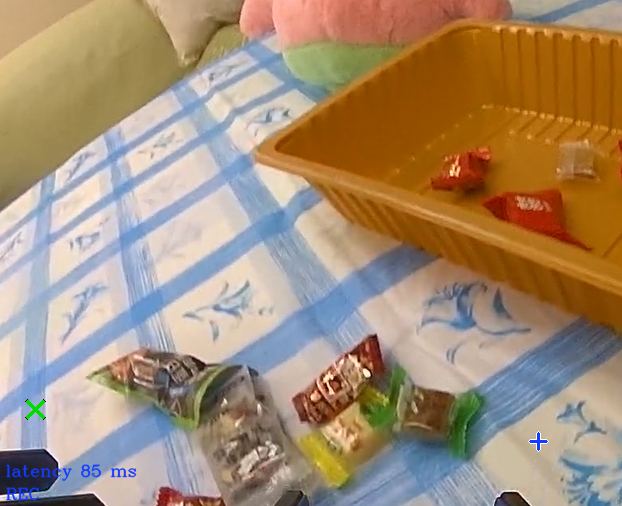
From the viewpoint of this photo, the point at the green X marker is 40 cm away.
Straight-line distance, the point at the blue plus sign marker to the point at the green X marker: 35 cm.
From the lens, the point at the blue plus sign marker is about 22 cm away.
